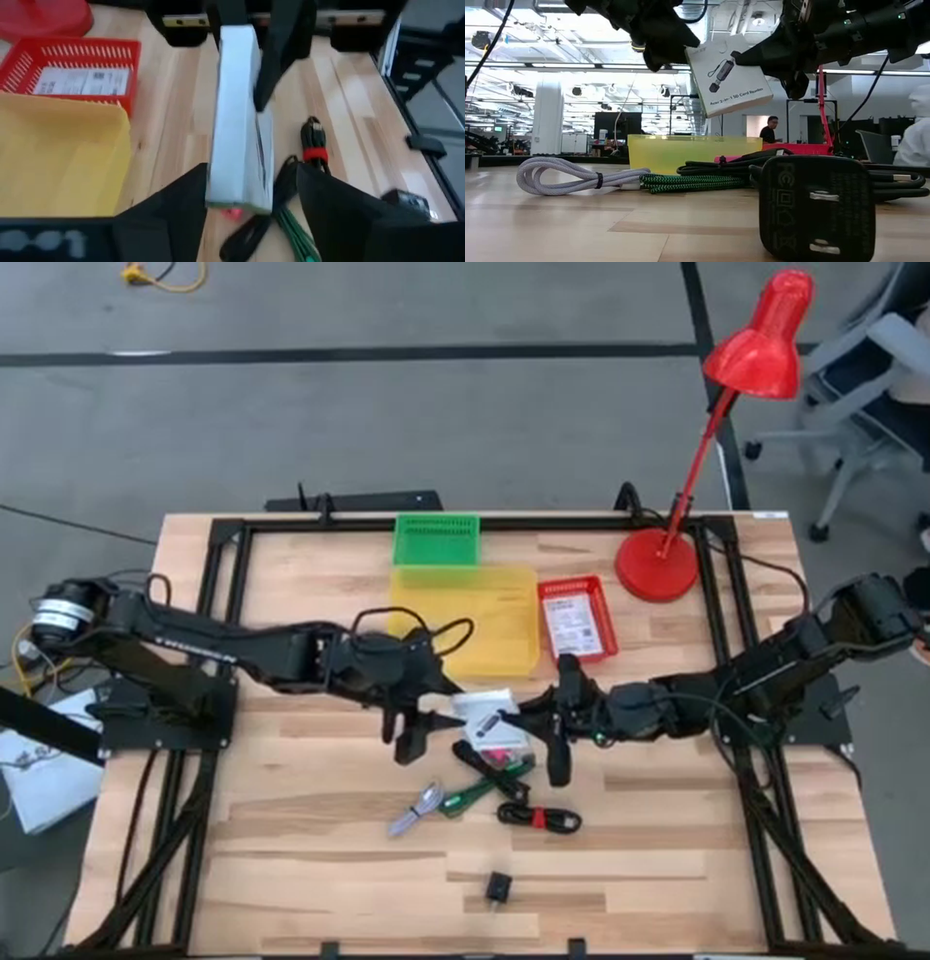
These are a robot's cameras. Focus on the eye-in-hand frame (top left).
Input: What would it take, sideways and vertically, for the arm to point at the box seen at 236,131 (centimeters)?
Output: left by 0.9; up by 2.2
